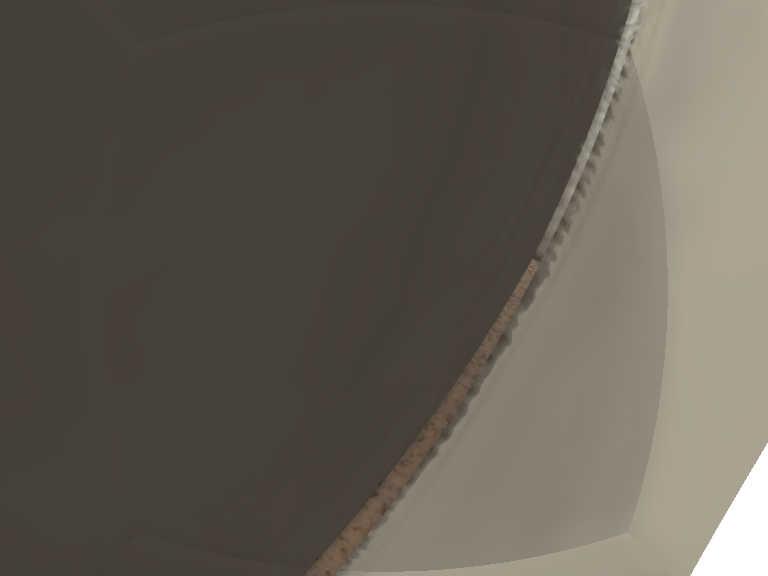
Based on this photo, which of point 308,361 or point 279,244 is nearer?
point 279,244

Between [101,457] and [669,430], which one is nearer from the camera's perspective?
[669,430]

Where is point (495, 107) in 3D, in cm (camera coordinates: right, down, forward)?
(9.3, -15.1, 26.6)

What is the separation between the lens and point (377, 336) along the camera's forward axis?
0.986ft

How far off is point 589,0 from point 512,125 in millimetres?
388

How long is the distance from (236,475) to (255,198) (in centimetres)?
18.1

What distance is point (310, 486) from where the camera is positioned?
381 millimetres

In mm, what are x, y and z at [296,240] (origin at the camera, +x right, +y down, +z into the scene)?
(-35, -19, 143)

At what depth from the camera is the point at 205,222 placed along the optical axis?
9.8 centimetres

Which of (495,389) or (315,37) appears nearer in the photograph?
(315,37)

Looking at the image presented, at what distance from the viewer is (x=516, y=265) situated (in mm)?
1580

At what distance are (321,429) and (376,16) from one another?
0.302 metres

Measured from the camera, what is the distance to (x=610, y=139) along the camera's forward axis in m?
0.270

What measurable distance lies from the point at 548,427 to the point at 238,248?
107 mm

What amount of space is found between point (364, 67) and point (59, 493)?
0.197 meters

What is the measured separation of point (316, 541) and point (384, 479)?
0.873 meters

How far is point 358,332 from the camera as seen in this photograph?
0.257m

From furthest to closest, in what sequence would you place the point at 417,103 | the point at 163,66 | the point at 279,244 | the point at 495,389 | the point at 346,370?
the point at 346,370
the point at 495,389
the point at 417,103
the point at 279,244
the point at 163,66

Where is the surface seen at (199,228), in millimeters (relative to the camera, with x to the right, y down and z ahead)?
(-55, -18, 97)

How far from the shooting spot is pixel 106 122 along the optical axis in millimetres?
57

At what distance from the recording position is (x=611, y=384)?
0.110 feet

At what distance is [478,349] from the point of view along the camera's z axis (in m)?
2.526

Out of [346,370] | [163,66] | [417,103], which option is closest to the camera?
[163,66]
